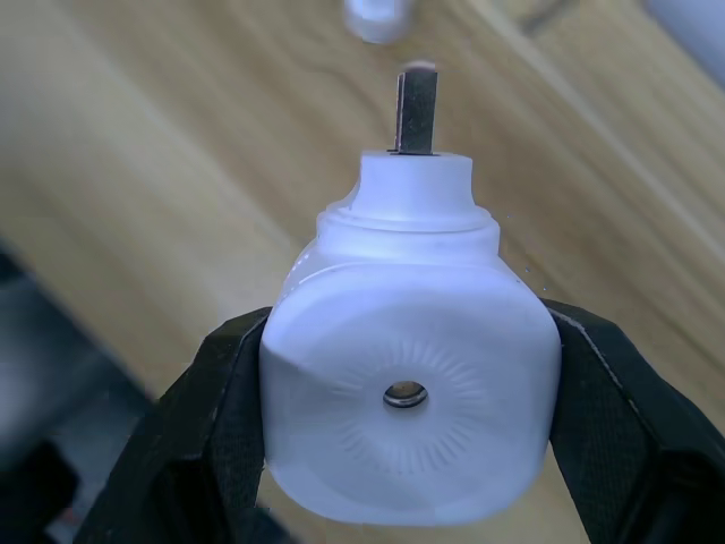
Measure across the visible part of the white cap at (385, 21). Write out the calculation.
Physical size ≈ 2.8 cm
Edge pixels: (346, 21), (409, 21)
Apparent size = 409 − 346 = 63 px
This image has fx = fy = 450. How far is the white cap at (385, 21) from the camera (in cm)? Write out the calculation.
Depth = focal length × physical size / apparent size = 450 × 2.8 / 63 = 20.0 cm
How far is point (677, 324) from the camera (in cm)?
19.9
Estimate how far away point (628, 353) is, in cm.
7.0
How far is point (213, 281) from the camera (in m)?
0.198
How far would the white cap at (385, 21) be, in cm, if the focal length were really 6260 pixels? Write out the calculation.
Depth = focal length × physical size / apparent size = 6260 × 2.8 / 63 = 278.2 cm
